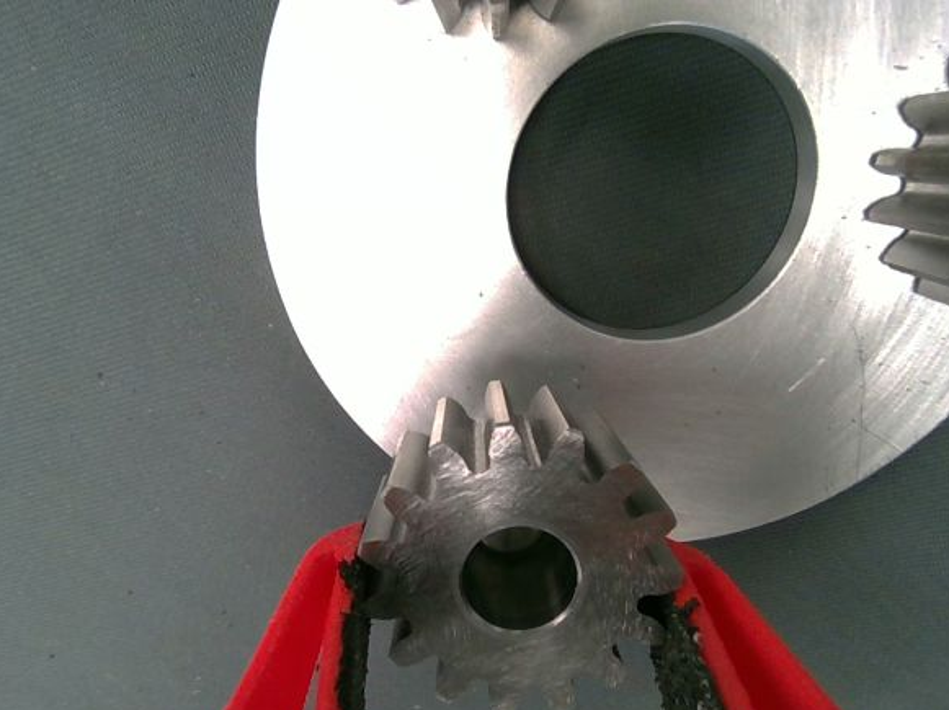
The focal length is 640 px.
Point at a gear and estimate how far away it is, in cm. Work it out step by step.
Position in the image: (507, 575)
Edges: (415, 662), (618, 442)
Size in the image = √((618 - 415)² + (662 - 442)²) = 299 px
Actual size ≈ 3.8 cm
Depth = focal length × actual size / size in the image = 640 × 3.8 / 299 = 8.1 cm
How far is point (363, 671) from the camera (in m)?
0.073
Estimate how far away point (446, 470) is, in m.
0.076
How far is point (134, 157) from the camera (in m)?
0.113
